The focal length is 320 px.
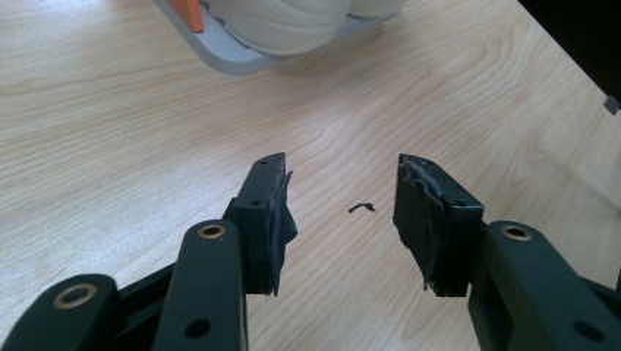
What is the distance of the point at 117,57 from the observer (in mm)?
184

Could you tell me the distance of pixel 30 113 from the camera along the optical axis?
15.3 cm

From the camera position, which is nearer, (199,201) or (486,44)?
(199,201)

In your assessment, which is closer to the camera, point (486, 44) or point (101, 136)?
point (101, 136)

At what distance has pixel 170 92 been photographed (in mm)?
188

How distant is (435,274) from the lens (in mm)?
80

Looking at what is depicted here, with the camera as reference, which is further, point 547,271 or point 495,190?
point 495,190

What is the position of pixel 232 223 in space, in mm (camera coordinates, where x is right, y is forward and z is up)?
(-19, 77, -11)

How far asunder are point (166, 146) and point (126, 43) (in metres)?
0.075

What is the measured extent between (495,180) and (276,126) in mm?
202

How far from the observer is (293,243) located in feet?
0.585

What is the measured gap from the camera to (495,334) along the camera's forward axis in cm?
6.4

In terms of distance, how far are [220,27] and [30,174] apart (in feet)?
0.457

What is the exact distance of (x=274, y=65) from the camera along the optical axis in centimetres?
23.2

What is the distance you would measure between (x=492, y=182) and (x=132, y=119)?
279 millimetres

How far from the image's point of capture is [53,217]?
139 millimetres

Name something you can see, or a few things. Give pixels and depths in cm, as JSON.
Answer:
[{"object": "tiny dark scrap", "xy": [368, 206], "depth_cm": 21.0}]

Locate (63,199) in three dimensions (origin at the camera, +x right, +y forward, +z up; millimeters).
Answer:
(-112, 143, -11)
